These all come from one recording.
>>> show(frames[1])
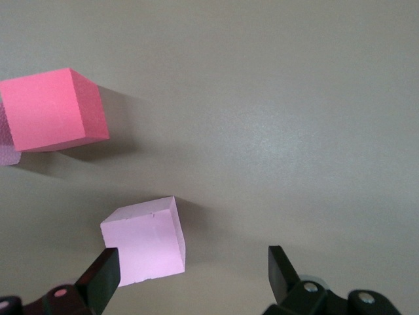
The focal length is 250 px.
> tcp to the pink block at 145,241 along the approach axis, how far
Approximately 0.055 meters.
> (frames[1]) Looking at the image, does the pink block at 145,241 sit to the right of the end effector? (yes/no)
No.
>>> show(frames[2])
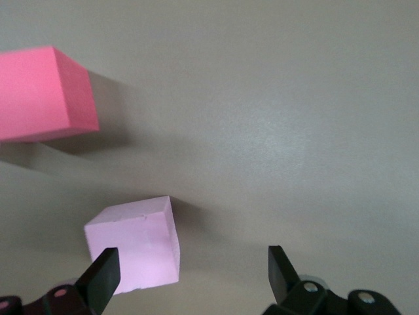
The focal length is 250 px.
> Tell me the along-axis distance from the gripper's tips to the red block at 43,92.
The red block at 43,92 is 0.033 meters ahead.
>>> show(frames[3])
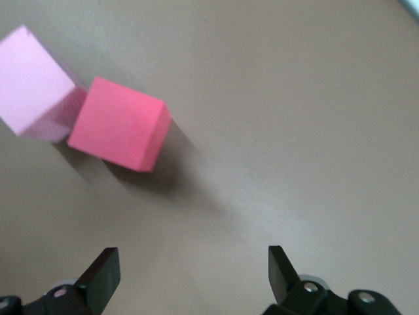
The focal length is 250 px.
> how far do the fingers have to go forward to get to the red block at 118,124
0.044 meters forward.
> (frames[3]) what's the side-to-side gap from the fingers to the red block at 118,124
Approximately 0.061 meters left.
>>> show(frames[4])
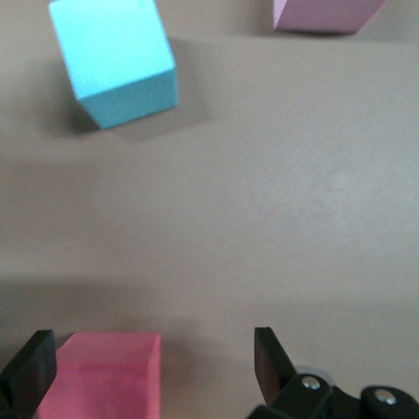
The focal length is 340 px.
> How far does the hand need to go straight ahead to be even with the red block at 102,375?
Roughly 0.010 meters.
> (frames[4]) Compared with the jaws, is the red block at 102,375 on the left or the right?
Left for the red block at 102,375.
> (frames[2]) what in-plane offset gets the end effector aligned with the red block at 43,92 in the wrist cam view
0.111 meters left and 0.105 meters up to line up with the red block at 43,92.
